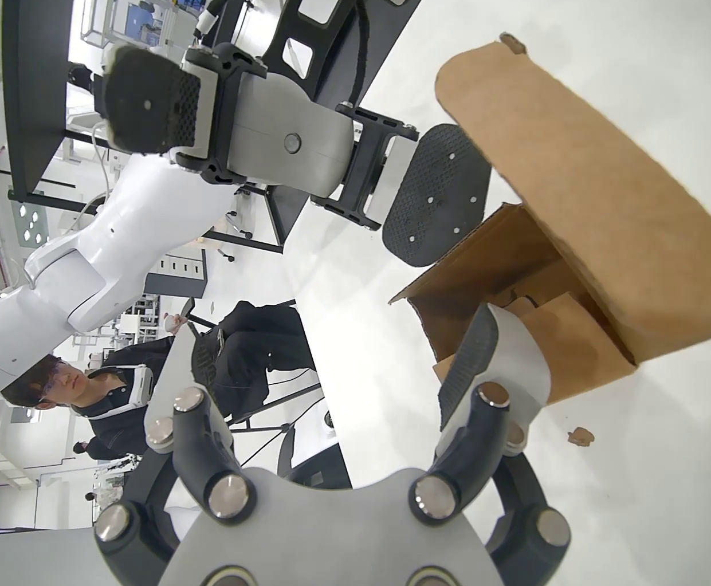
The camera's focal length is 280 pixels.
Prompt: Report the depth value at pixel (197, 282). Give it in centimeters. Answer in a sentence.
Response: The distance from the camera to pixel (197, 282) is 252.3 centimeters.

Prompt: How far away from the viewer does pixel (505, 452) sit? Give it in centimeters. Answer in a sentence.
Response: Pixel (505, 452) sits 7.4 centimeters from the camera.

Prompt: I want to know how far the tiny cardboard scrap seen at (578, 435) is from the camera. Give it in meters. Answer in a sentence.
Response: From where the picture was taken, the tiny cardboard scrap seen at (578, 435) is about 0.168 meters away.

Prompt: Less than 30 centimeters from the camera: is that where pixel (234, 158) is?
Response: yep

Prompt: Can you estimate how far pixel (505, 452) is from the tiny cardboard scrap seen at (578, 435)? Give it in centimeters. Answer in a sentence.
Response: From the tiny cardboard scrap seen at (578, 435) to pixel (505, 452) it is 14.4 centimeters.

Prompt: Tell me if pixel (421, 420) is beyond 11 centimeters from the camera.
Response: yep

